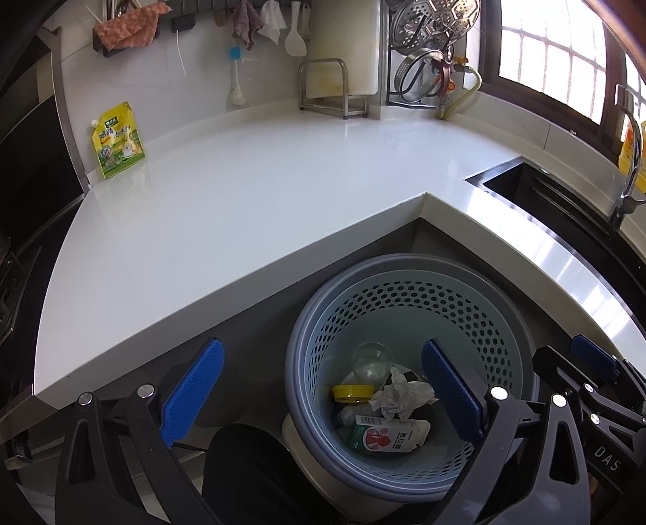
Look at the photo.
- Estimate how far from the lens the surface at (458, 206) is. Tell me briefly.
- Roughly 24.5 cm.
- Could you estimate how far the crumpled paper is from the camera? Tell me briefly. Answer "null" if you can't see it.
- 32.9 cm from the camera.
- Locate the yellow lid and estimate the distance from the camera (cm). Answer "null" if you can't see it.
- (352, 392), 34.9 cm
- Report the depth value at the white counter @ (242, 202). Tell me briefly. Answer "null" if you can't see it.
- Roughly 25.3 cm.
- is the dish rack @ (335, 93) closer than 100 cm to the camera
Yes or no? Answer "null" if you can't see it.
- Yes
